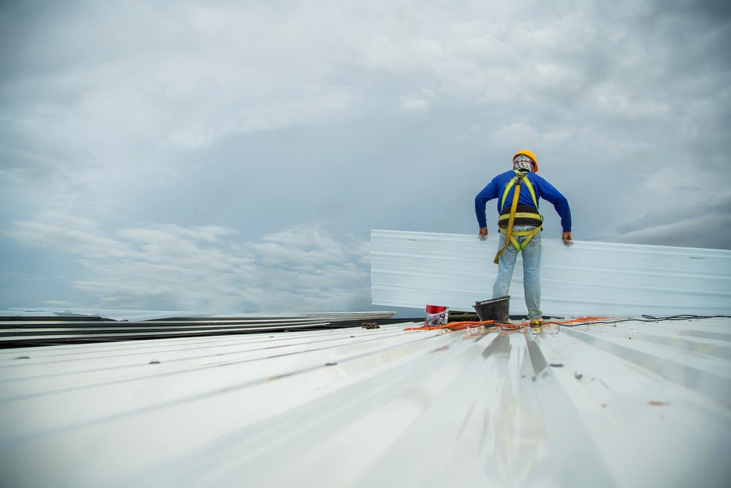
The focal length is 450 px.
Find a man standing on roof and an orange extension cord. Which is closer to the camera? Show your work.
Man standing on roof: pixel (521, 225), depth ≈ 439.9 cm
Orange extension cord: pixel (501, 324), depth ≈ 391.2 cm
Comparison: 391.2 < 439.9
Closer to the camera: orange extension cord
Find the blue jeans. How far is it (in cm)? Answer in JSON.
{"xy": [527, 271], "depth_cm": 447.9}
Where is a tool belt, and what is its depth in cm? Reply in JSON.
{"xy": [521, 216], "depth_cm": 436.2}
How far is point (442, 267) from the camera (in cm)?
506.6
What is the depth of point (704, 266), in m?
4.918
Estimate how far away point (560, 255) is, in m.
4.947
